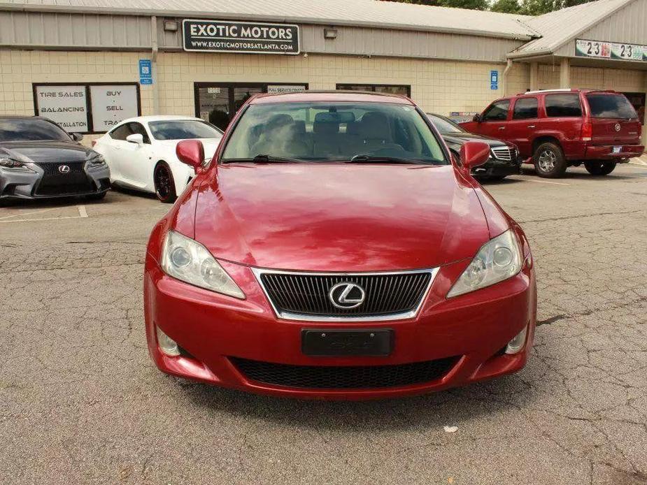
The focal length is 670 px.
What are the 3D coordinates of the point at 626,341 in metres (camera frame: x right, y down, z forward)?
(1.74, 0.57, 3.83)

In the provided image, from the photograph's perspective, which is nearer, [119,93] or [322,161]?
[322,161]

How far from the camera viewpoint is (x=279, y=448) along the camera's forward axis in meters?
2.61

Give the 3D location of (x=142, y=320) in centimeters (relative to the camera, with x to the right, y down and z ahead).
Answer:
(-114, 49, 422)

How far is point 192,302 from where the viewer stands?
2.67 metres

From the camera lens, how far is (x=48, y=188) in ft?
30.7

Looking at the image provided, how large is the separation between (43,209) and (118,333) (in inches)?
245

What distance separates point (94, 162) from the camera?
9875mm

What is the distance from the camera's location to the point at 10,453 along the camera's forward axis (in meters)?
2.56

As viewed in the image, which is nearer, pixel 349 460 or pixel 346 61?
pixel 349 460

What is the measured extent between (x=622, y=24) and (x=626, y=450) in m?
22.9

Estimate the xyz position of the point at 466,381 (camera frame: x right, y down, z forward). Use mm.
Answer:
(583, 567, 2729)

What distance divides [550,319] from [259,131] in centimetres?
220

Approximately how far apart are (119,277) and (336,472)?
3366mm

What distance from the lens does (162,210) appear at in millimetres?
9078

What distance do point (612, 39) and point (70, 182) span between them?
19058 millimetres

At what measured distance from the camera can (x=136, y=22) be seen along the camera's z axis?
16.2m

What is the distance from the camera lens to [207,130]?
1079 centimetres

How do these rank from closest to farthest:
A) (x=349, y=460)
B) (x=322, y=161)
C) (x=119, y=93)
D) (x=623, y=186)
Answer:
(x=349, y=460) → (x=322, y=161) → (x=623, y=186) → (x=119, y=93)

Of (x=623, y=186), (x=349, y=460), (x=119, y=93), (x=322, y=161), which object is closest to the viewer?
(x=349, y=460)

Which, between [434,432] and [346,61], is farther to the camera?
[346,61]

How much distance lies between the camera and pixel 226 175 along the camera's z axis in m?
3.64

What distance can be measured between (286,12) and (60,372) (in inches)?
652
